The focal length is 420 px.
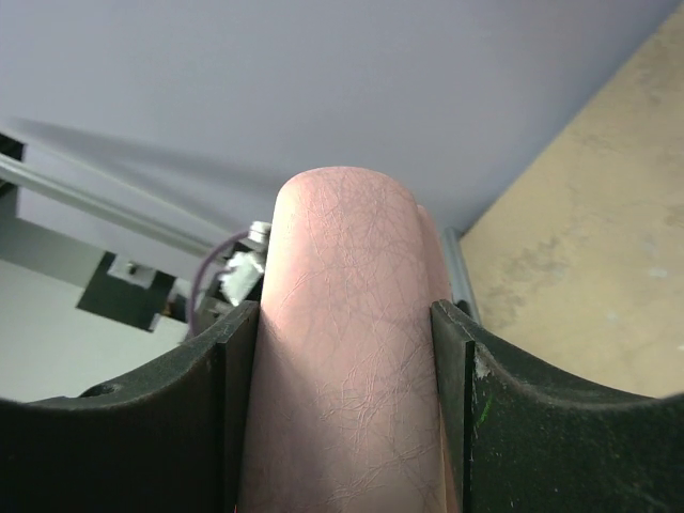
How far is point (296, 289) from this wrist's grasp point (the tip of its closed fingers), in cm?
1.9

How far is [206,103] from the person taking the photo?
2.320 ft

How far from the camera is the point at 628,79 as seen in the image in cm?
59.6

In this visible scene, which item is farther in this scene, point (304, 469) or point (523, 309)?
point (523, 309)

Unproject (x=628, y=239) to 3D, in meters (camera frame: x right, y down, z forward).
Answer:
(0.334, -0.027, 0.495)

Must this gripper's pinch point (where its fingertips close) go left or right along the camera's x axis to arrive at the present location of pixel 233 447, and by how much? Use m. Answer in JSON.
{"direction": "left", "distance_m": 0.029}

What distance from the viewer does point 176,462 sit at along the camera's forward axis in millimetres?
75

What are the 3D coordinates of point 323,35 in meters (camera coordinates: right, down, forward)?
(-0.039, -0.342, 0.629)

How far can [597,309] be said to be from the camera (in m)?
0.497

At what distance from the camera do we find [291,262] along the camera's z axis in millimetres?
149

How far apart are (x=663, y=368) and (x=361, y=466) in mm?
422

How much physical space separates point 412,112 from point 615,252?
0.380 m

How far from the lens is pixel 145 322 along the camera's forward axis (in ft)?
4.264

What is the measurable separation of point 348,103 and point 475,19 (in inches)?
8.81

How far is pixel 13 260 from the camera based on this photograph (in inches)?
112.66

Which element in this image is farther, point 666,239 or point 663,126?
point 663,126

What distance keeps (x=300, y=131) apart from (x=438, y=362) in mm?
666

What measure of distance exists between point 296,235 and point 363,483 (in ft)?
0.277

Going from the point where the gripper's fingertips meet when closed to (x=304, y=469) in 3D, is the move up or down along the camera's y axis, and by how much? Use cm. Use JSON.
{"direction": "down", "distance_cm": 4.2}

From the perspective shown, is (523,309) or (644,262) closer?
(644,262)

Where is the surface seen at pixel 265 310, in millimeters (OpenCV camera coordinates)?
(-29, 17, 146)

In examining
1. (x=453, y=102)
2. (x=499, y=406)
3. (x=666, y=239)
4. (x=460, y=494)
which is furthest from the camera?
(x=453, y=102)

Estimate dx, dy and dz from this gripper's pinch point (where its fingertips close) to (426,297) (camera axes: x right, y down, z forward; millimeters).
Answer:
(30, -3, 4)

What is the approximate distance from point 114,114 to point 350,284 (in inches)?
30.11

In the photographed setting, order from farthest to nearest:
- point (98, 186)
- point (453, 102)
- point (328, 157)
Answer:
point (98, 186) > point (328, 157) > point (453, 102)

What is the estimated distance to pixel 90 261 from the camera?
3081mm

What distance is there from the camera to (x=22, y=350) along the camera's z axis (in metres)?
2.711
